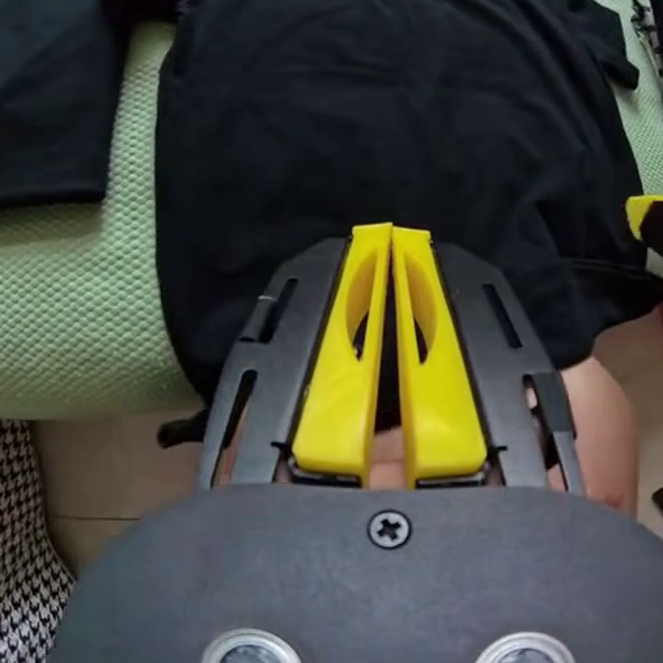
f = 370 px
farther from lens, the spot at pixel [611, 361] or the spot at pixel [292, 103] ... The spot at pixel [611, 361]
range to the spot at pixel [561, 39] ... 0.288 m
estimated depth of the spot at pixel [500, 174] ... 0.279 m
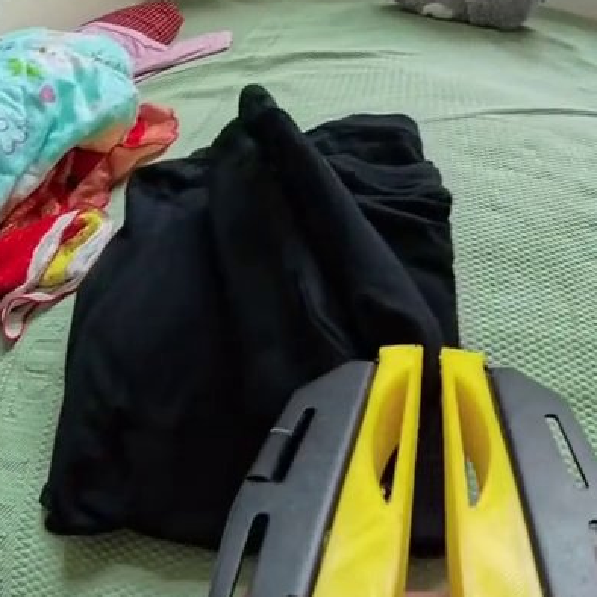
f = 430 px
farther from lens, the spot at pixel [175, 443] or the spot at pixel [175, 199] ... The spot at pixel [175, 199]
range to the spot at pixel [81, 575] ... 0.270 m
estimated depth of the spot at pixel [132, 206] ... 0.419 m
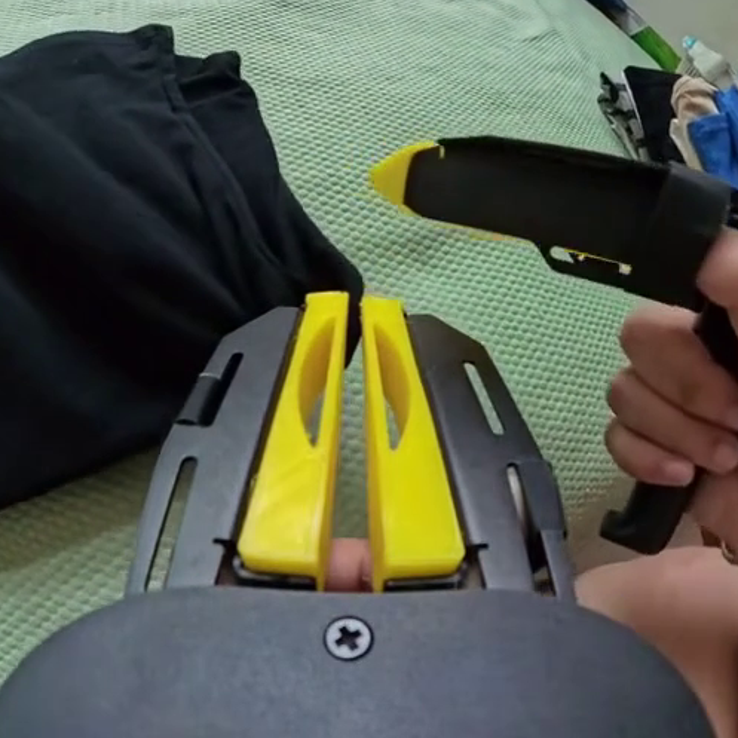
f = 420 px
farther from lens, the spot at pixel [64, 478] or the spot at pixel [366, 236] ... The spot at pixel [366, 236]
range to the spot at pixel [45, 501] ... 0.171 m
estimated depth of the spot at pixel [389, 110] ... 0.319 m
